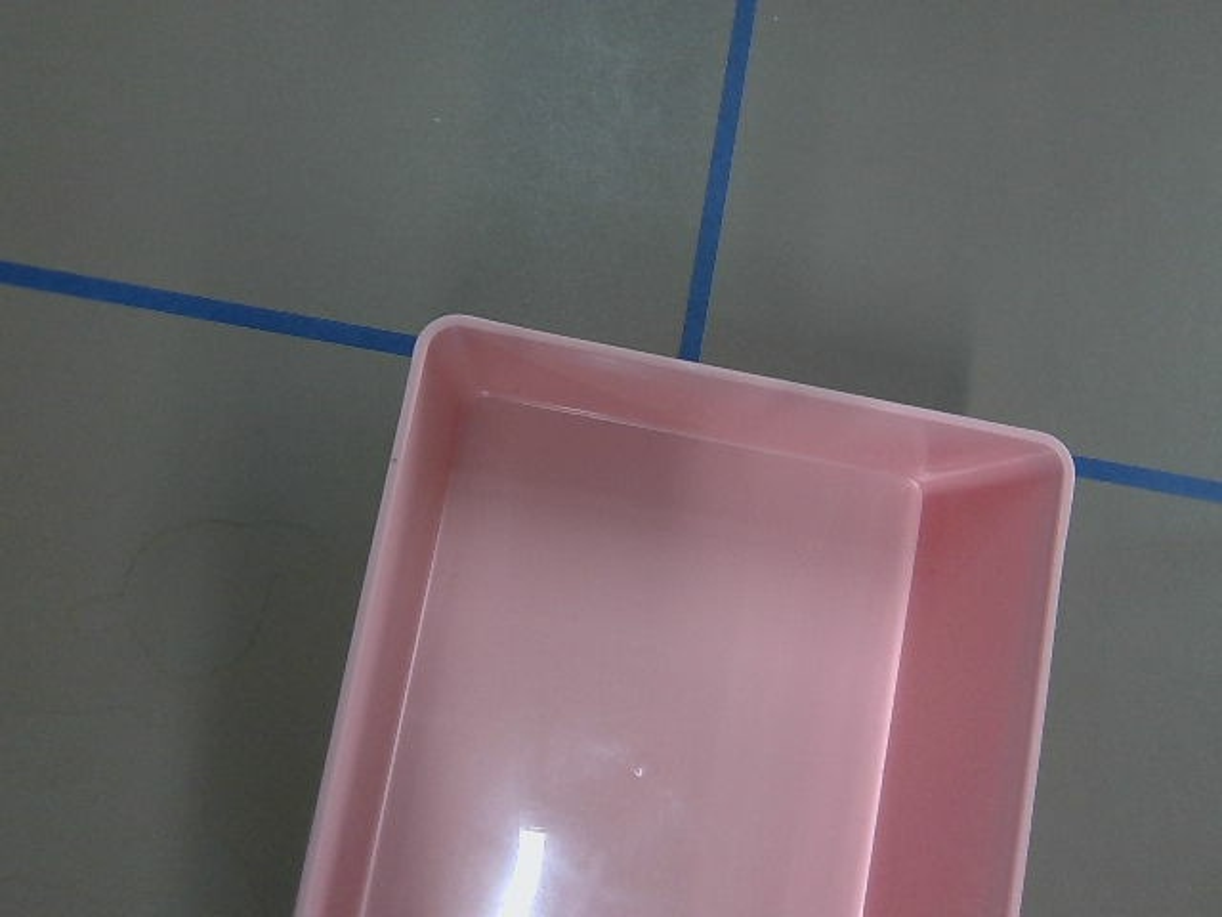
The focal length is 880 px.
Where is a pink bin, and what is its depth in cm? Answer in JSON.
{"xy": [701, 644], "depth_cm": 40.9}
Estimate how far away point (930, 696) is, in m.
0.39
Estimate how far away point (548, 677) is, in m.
0.40
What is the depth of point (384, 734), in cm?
36.9
